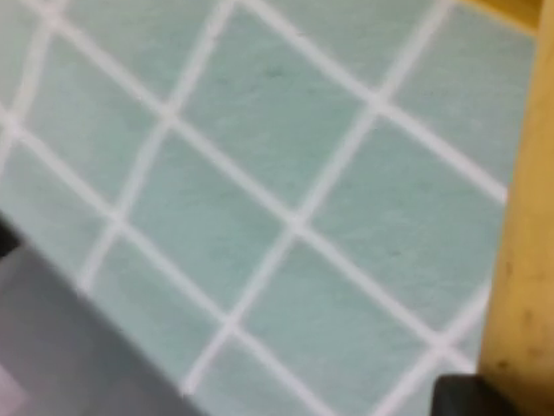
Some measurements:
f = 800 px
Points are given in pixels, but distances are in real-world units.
spatial distance point (292, 49) to point (243, 324): 8.0 centimetres
spatial distance point (176, 368) to point (363, 309): 7.1 centimetres
point (243, 324) observed depth: 23.1 centimetres
closer to camera (point (292, 49) vs point (176, 368)): point (292, 49)
point (363, 309) depth (from camera): 21.0 centimetres
viewer distance to point (324, 162): 20.4 centimetres
point (324, 162) distance from point (112, 106): 7.0 centimetres
measured depth of point (279, 406): 23.2 centimetres
